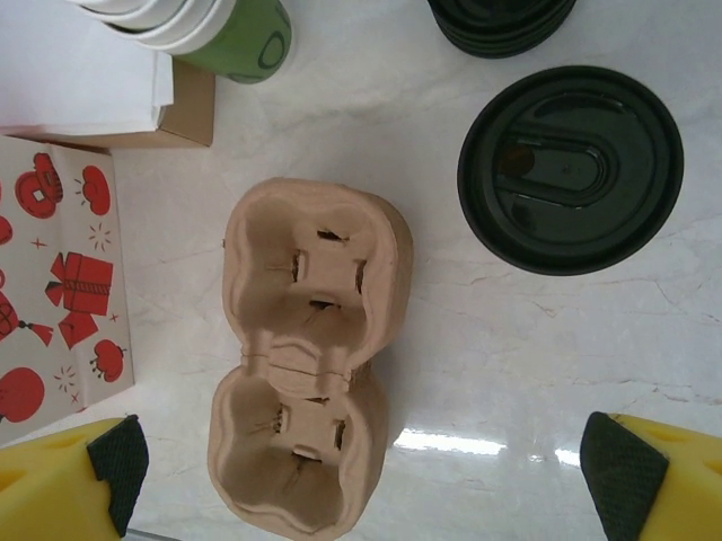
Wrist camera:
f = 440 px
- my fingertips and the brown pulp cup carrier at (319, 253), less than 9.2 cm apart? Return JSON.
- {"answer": false}
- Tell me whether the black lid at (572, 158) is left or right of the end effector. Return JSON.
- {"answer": "right"}
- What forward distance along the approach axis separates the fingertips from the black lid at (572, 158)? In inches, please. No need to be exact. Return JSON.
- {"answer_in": 4}
